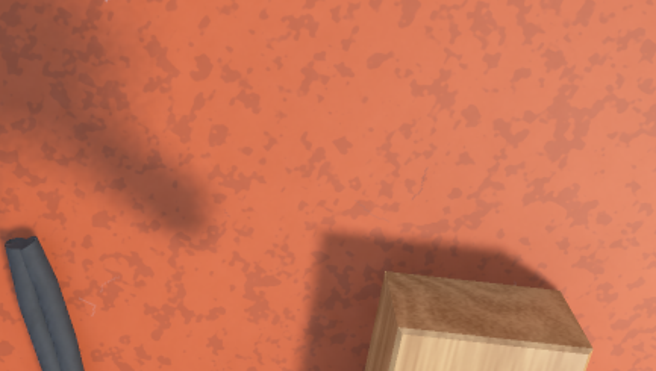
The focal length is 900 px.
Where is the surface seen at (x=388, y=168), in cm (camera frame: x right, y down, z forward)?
(1.3, -0.4, 20.1)

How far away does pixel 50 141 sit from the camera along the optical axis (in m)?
0.19

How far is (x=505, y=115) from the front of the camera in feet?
0.65

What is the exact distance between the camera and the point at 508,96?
0.20 meters

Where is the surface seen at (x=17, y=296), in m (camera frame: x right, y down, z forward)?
(-0.073, 0.026, 0.203)

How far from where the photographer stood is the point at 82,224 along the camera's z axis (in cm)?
20.2

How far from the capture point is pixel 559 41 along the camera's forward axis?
192 mm

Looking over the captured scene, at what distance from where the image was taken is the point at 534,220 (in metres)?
0.21

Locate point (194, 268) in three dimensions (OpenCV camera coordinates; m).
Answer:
(-0.031, 0.019, 0.208)

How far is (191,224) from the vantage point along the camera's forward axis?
20.3cm

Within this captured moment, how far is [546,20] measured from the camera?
190mm

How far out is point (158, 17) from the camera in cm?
18.4
